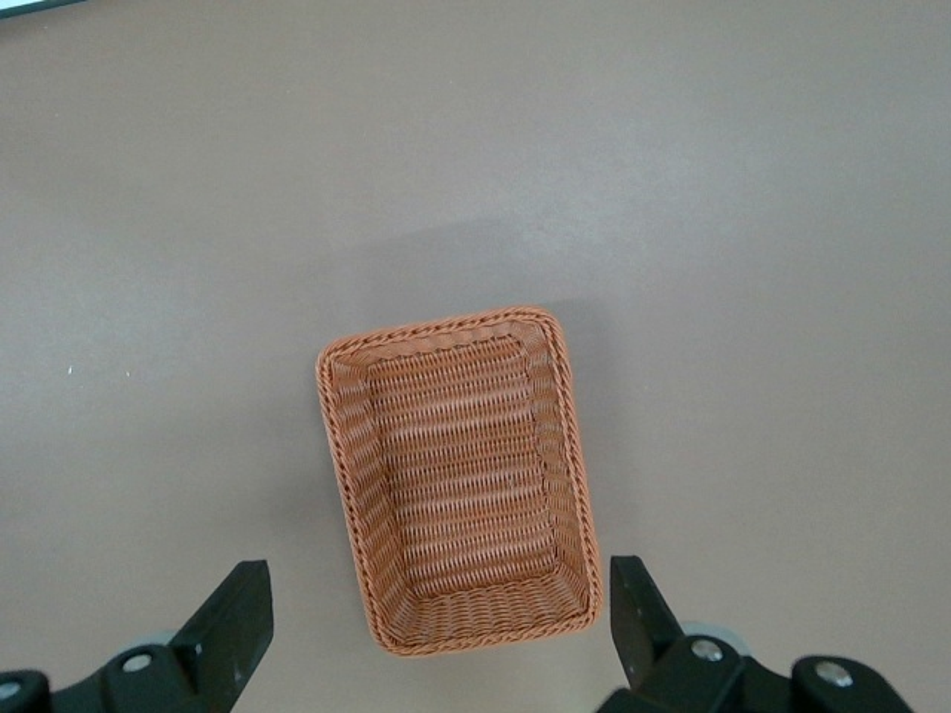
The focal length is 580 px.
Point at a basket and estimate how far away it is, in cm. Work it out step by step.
Location: (450, 422)
Endpoints: (435, 323), (488, 646)
Size in the image = √((488 - 435)² + (646 - 323)²) = 327 px
Actual size ≈ 33.9 cm
Distance from the camera = focal length · actual size / size in the image = 580 · 33.9 / 327 = 60.1 cm
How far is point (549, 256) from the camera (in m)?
0.60
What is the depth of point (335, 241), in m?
0.60
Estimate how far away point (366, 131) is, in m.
0.59
